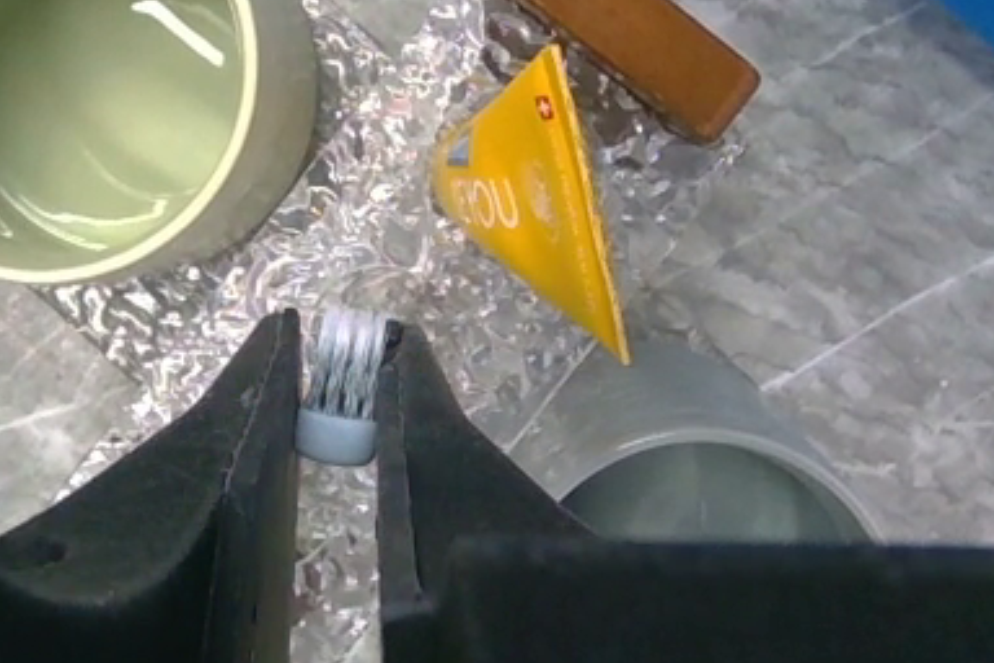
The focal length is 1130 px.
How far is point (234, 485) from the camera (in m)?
0.09
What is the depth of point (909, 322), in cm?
32.0
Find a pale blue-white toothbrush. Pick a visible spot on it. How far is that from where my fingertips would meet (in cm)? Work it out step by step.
Where the fingertips would meet: pixel (341, 343), depth ≈ 14.9 cm
Pale blue-white toothbrush: pixel (342, 394), depth ≈ 12.7 cm
Ahead = object depth − fingertip depth = 12.7 − 14.9 = -2.2 cm
Right of the fingertips ≈ 0.1 cm
Down from the fingertips ≈ 0.3 cm
Straight-line distance = √(ahead² + right² + down²) = √((-2.2)² + 0.1² + 0.3²) = 2.2 cm
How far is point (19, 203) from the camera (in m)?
0.30
